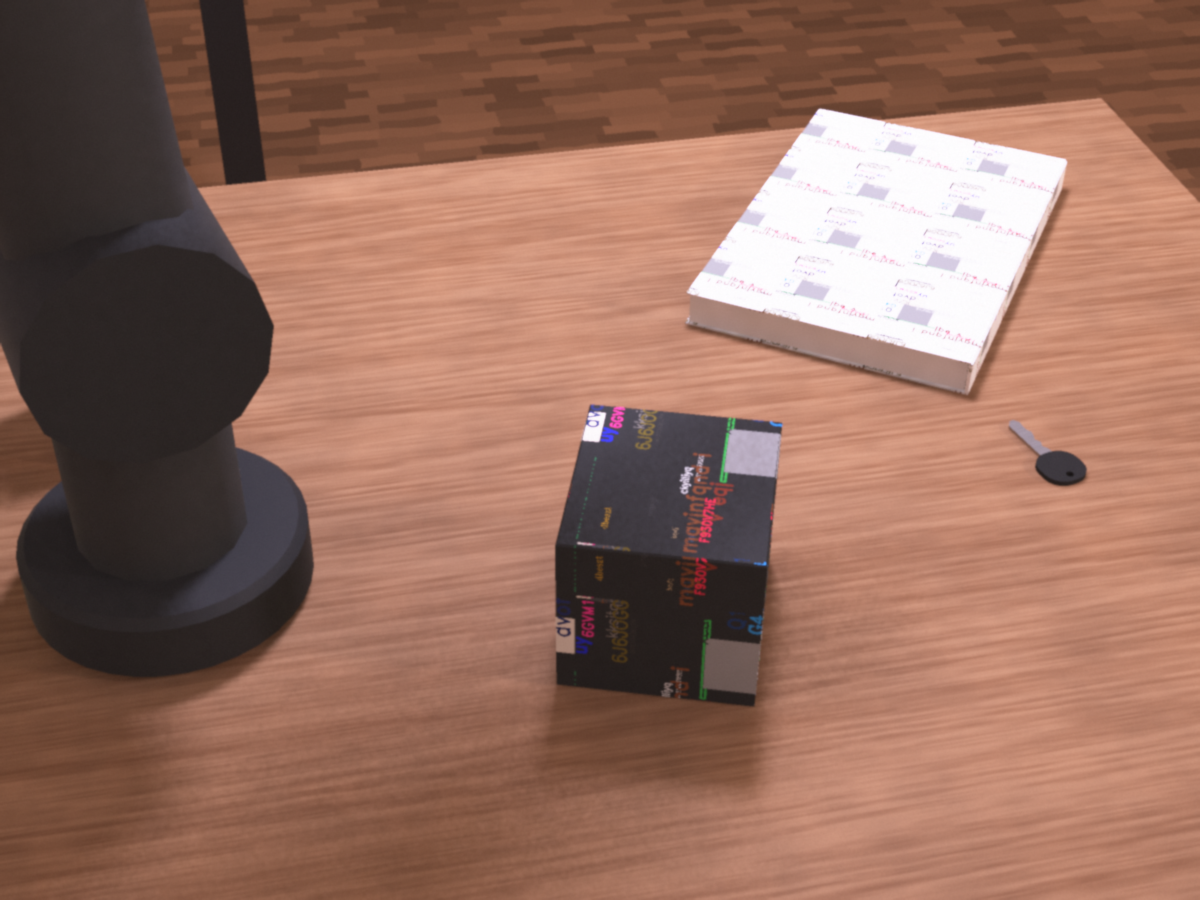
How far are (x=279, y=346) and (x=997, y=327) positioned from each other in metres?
0.394

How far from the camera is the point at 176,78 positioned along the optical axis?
9.924 ft

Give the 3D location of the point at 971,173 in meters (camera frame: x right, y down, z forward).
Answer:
(0.225, -0.168, 1.052)

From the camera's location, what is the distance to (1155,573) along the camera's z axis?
0.805 m

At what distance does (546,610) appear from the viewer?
2.569 ft

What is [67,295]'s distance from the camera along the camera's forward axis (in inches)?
24.70

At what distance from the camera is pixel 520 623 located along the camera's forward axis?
2.547ft

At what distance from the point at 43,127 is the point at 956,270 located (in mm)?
535

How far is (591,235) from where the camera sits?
1032mm

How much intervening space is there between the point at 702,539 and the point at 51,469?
1.154ft

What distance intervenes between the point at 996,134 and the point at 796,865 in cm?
61.6

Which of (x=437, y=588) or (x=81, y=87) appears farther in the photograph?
(x=437, y=588)

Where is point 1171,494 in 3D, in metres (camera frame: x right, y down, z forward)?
(0.280, 0.022, 0.850)

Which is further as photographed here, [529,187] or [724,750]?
[529,187]

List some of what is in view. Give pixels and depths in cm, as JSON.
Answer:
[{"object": "key", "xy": [1050, 460], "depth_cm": 86.5}, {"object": "box", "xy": [666, 554], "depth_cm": 69.1}]

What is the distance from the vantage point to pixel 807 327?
931 millimetres

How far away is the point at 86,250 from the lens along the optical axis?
631 millimetres

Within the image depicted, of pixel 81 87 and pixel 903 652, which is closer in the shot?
pixel 81 87
